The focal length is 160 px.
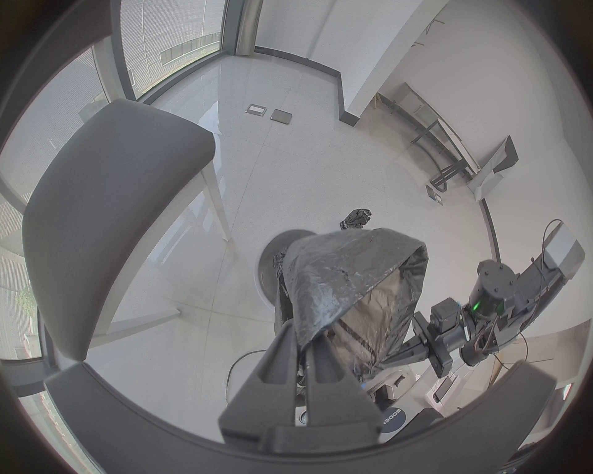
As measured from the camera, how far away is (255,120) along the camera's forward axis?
2.630ft

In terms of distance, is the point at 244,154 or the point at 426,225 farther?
the point at 426,225

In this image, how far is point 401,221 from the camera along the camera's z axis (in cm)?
91.0

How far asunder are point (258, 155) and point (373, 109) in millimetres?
1650

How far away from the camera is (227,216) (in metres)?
0.604

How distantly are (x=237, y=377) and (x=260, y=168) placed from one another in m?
0.871

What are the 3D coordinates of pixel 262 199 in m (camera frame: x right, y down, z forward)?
(-0.142, -0.164, 0.665)

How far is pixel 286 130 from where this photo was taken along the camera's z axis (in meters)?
0.842

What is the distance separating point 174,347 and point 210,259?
0.348 meters

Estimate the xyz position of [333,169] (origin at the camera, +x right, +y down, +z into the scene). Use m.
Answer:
(0.208, -0.384, 0.848)

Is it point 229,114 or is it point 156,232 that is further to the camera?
point 229,114

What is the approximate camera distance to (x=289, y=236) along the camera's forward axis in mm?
422

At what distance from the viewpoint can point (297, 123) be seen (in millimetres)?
895

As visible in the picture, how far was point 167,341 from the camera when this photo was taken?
0.399 meters

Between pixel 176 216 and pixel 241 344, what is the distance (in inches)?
19.18

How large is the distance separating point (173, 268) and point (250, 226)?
0.332 meters

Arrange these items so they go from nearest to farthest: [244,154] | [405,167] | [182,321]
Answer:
1. [182,321]
2. [244,154]
3. [405,167]

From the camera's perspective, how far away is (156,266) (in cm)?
45.9

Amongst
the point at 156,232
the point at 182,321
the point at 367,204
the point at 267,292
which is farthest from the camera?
the point at 367,204

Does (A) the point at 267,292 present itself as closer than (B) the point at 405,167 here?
Yes

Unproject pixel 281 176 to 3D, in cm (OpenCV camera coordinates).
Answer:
(-7.1, -29.3, 72.8)

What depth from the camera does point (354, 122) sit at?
1050mm

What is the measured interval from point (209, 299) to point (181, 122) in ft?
1.704
